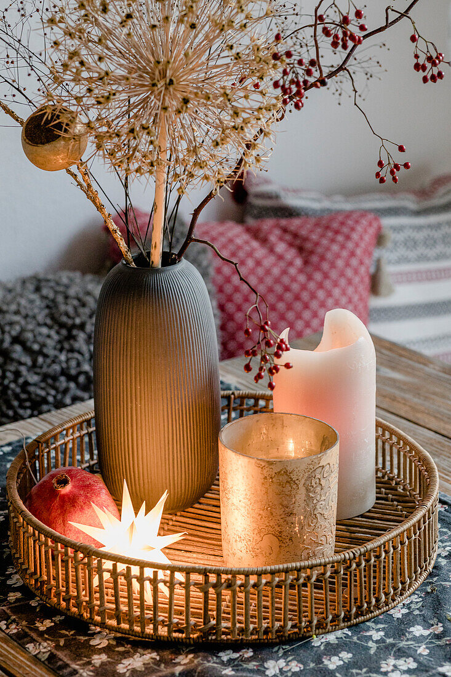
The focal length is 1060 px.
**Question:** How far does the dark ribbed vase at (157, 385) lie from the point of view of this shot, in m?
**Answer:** About 1.015 m.

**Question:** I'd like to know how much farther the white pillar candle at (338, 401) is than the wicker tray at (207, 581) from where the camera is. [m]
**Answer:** About 0.138 m.

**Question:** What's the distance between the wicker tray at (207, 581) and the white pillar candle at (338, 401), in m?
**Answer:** About 0.237 m.

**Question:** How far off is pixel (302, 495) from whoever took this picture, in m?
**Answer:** About 0.941 m.

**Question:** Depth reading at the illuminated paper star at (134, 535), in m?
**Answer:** About 0.977 m.

